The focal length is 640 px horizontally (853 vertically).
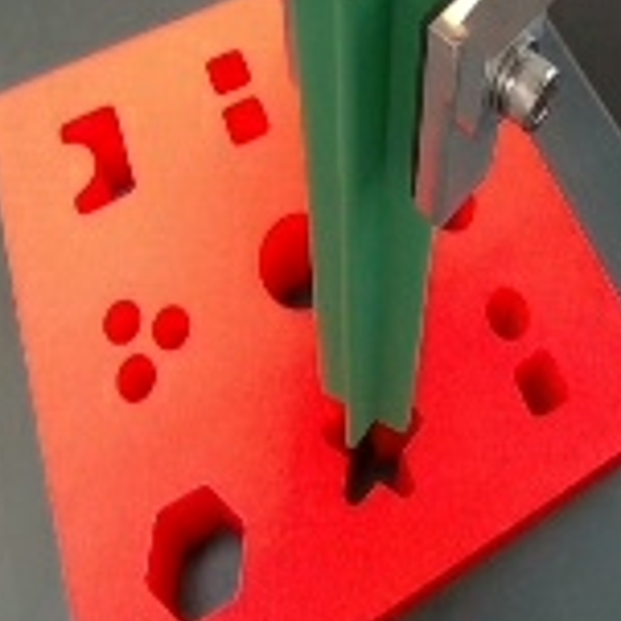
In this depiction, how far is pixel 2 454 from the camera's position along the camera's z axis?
30.3 centimetres

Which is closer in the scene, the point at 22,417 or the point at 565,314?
the point at 565,314

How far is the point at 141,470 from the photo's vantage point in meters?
0.247

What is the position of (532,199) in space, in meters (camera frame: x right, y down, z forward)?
(0.101, -0.038, 0.282)

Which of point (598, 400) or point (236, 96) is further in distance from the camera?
point (236, 96)

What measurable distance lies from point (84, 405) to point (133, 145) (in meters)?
0.093

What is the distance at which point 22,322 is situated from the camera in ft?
0.880

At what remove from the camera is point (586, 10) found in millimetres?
352

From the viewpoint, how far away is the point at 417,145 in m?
0.137

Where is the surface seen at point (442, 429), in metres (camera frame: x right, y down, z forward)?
(0.051, 0.034, 0.249)

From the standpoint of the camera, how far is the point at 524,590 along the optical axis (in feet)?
0.907

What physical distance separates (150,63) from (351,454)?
0.170 meters

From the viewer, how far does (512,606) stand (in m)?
0.275

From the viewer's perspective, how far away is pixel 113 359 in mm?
262

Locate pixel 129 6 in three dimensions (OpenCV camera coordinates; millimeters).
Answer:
(-111, -141, 392)

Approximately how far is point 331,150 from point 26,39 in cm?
30.6

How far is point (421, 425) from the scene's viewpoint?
0.253m

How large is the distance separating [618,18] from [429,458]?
22.2 centimetres

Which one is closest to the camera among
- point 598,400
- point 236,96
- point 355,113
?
point 355,113

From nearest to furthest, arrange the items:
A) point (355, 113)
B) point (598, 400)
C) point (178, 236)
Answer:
point (355, 113), point (598, 400), point (178, 236)

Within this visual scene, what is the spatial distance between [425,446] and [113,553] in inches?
4.60

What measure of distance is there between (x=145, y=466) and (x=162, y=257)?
6.7 centimetres

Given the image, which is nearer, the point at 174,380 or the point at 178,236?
the point at 174,380
